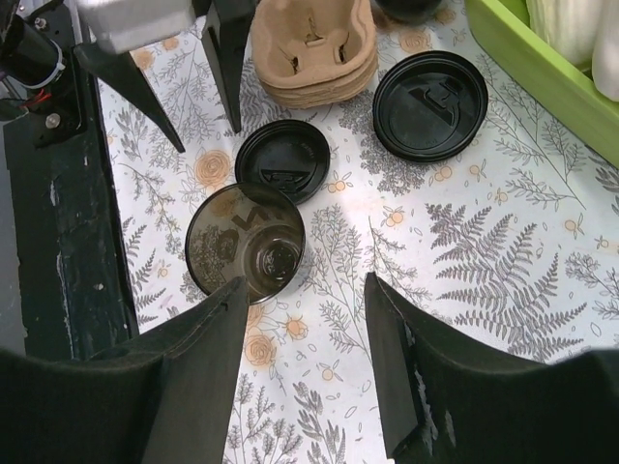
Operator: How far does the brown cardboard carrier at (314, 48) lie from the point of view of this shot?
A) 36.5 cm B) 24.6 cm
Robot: A)
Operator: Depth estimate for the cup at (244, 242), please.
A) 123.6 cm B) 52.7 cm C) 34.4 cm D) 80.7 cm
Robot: C)
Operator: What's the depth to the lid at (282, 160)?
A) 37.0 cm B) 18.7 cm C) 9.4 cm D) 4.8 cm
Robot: A)
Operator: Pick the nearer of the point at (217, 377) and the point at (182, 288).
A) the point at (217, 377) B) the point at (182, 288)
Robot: A)
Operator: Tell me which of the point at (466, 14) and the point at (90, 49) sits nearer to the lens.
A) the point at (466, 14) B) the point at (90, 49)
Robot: B)
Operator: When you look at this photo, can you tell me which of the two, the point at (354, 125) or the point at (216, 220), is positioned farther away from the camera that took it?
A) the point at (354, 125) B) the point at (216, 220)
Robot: A)
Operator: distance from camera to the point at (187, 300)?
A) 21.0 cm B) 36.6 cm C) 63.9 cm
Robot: B)
